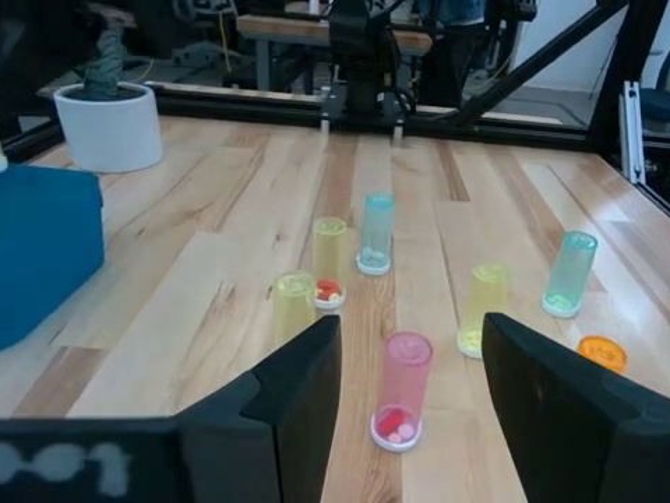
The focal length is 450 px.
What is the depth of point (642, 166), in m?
0.603
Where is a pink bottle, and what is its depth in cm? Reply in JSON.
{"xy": [395, 421], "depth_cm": 22.8}
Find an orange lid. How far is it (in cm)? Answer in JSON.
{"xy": [598, 348], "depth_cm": 22.0}
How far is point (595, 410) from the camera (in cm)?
6.2
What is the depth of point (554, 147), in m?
0.683
